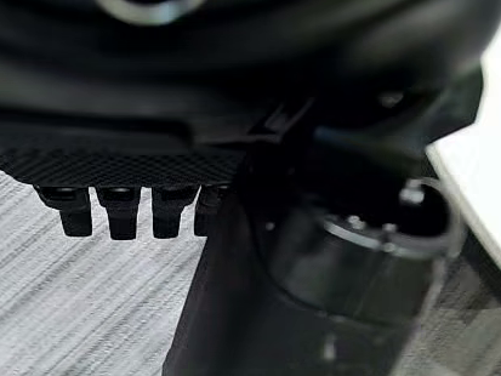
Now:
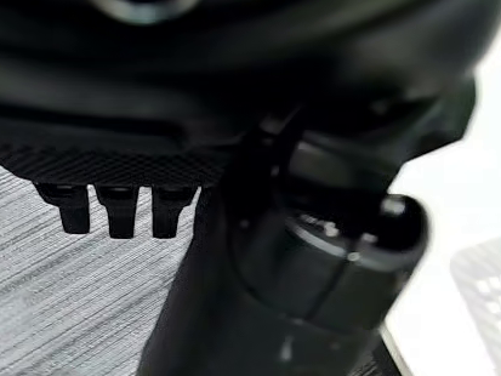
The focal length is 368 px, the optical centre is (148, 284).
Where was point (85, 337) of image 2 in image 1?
[138, 313]
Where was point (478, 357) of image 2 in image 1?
out of view
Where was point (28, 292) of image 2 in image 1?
[72, 278]
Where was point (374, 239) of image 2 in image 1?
on the gripper
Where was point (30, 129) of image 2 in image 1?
on the gripper
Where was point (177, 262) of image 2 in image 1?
hidden
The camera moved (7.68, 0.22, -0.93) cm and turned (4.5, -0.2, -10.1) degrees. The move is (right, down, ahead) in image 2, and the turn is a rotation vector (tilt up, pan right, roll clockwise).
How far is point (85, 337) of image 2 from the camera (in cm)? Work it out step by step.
Same point in image 1: (138, 313)
Lens distortion: small
Corrected for the turn = (138, 313) rotated by (-4.5, 0.2, 10.1) degrees = (132, 340)
Parallax in x = 132 - 85 = 47 px
Pixels from centre = 132 - 148 = -16 px
Depth = (focal length * move right - pixels from centre * move ahead) / parallax = (368 * 7.68 - (-16) * (-0.93)) / 47 = (2826.24 - 14.88) / 47 = 2811.36 / 47 = 59.8 cm
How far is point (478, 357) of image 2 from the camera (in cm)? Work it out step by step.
Same point in image 1: out of view, so can't triangulate
Depth by eye ~ 26.7 cm
